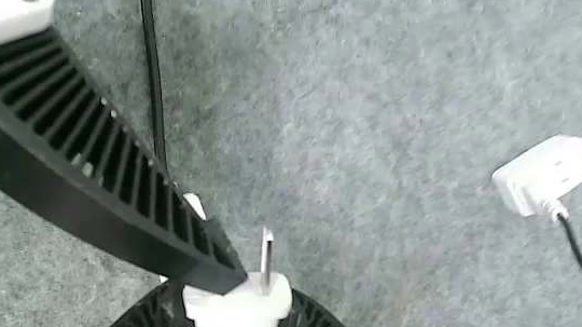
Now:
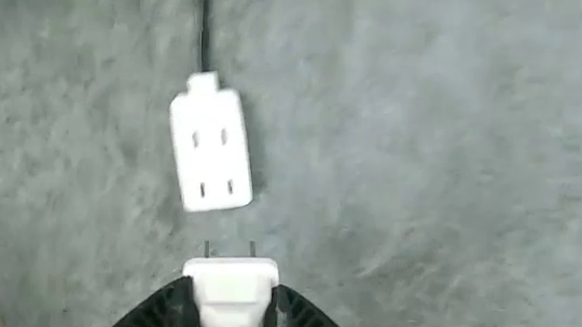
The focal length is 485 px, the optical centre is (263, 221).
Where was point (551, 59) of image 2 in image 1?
[427, 130]
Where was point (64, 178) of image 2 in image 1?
[48, 296]
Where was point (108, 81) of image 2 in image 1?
hidden
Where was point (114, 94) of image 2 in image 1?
hidden
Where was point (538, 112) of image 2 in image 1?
[428, 170]
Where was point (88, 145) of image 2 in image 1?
[69, 261]
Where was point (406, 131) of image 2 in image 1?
[335, 201]
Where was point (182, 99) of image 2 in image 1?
hidden
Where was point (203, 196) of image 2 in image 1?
hidden
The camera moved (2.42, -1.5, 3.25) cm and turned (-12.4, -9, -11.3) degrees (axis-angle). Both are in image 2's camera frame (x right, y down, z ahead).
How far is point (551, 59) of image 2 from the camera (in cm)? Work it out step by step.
Match in image 1: (427, 130)
Lens distortion: small
Corrected for the turn = (427, 130) rotated by (12.4, 9, 11.3) degrees = (559, 52)
Parallax in x = 559 - 551 = 8 px, too small to triangulate
Depth ≈ 22.7 cm
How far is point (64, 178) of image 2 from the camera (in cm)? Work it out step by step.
Match in image 1: (48, 296)
Lens distortion: small
Corrected for the turn = (48, 296) rotated by (12.4, 9, 11.3) degrees = (134, 156)
Parallax in x = 134 - 64 = 70 px
Pixels from centre = 134 - 263 = -129 px
Depth = (focal length × move right - pixels from centre × move ahead) / parallax = (485 × 2.42 - (-129) × 3.25) / 70 = (1173.7 - (-419.25)) / 70 = 1592.95 / 70 = 22.8 cm
